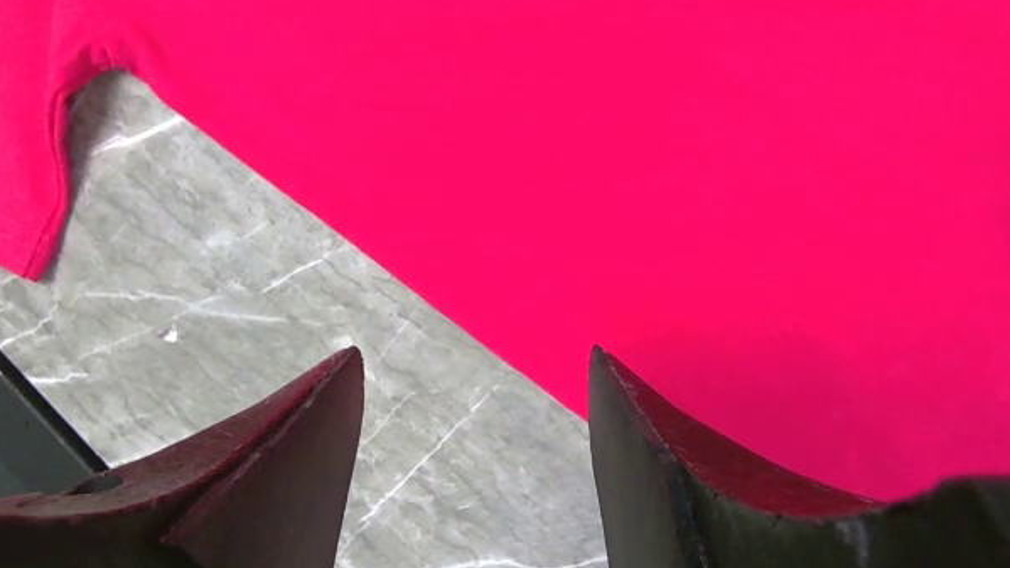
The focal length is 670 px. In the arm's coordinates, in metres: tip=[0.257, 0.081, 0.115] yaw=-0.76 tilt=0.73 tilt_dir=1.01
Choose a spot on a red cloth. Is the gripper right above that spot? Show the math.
Red cloth: at (690, 127)
Where the gripper would land: (532, 287)
Offset right in the picture ≈ 0.055 m
Offset up in the picture ≈ 0.058 m
Picture right, in the arm's axes = (cos(yaw), sin(yaw)) = (cos(-0.76), sin(-0.76)) = (0.725, -0.689)
Picture up, in the arm's axes = (-sin(yaw), cos(yaw)) = (0.689, 0.725)
Move = offset right · picture right + offset up · picture up = 0.055 · (0.725, -0.689) + 0.058 · (0.689, 0.725) = (0.080, 0.004) m
New position = tip + move = (0.257, 0.081) + (0.080, 0.004) = (0.337, 0.085) m
Distance to move = √(0.080² + 0.004²) = 0.080 m
Lined up (within 0.02 m)? 0.080 ≥ 0.02, so no
